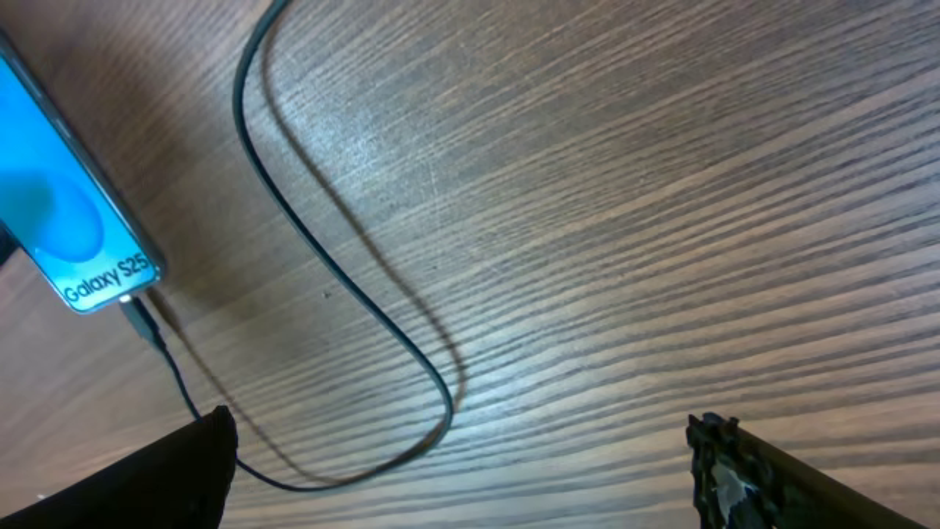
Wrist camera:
- I'm aiming for the phone @ (60, 221): left or right from here?
= left
- remaining gripper advance to the phone @ (60, 221) (metres)? Number only.
= 0.165
